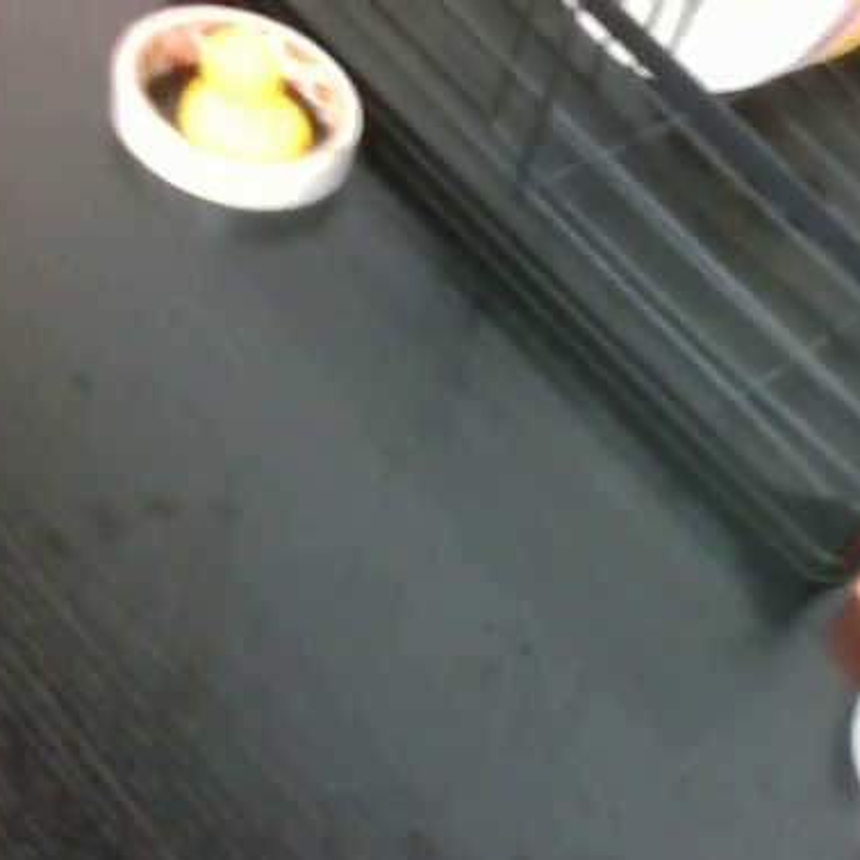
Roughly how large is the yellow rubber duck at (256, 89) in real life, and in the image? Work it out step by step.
Actual size ≈ 4.5 cm
Edges: (234, 156), (270, 48)
Size in the image = √((270 − 234)² + (156 − 48)²) = 114 px
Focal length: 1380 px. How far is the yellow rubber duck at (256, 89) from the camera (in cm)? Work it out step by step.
Depth = focal length × actual size / size in the image = 1380 × 4.5 / 114 = 54.5 cm
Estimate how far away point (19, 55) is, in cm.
54.1
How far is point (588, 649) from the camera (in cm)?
48.7
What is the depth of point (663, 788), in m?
0.466
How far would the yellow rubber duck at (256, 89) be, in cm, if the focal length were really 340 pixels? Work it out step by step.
Depth = focal length × actual size / size in the image = 340 × 4.5 / 114 = 13.4 cm
